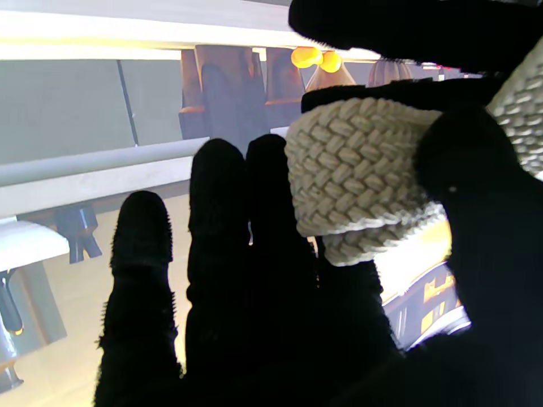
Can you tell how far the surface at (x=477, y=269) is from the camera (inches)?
2.2 in or so.

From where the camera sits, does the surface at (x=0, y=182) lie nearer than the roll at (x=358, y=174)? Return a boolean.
false

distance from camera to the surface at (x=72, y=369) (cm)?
33.1 cm.

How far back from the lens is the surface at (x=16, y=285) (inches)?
Looks like 11.5 in.

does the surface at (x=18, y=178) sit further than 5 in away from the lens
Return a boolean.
true

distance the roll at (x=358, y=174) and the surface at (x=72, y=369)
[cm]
It comes to 39.2 cm.

